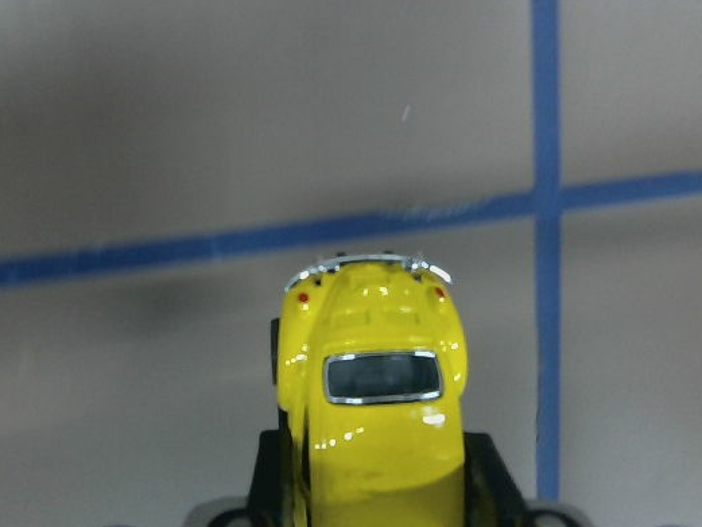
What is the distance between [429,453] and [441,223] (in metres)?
0.100

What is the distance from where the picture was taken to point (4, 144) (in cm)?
18.2

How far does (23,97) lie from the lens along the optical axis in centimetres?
17.9

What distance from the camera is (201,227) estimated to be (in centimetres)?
20.0

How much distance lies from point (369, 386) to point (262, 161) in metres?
0.091

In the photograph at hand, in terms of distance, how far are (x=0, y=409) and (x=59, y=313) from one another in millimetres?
41

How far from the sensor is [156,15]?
0.585 feet

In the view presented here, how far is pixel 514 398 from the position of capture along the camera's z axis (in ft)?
0.800

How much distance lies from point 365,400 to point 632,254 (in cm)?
14.3

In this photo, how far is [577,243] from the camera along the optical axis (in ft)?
0.746

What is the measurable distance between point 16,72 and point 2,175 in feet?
0.104

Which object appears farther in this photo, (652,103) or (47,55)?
(652,103)

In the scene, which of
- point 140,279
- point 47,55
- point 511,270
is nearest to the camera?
point 47,55

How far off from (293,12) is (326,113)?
32 millimetres

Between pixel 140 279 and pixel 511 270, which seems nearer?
pixel 140 279

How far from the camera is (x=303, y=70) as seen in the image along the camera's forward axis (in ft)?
0.626

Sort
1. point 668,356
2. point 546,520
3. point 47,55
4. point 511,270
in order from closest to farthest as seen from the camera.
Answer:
point 546,520
point 47,55
point 511,270
point 668,356

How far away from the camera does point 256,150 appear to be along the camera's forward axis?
19.6 centimetres

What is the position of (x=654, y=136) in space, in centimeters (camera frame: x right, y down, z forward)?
(10.6, -4.4, 22.0)

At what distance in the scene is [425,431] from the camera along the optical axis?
134 mm

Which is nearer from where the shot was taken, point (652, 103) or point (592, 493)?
point (652, 103)

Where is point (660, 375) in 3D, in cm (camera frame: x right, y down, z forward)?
(12.2, 4.4, 25.1)

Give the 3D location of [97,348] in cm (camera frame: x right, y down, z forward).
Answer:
(-8.5, 2.9, 20.7)
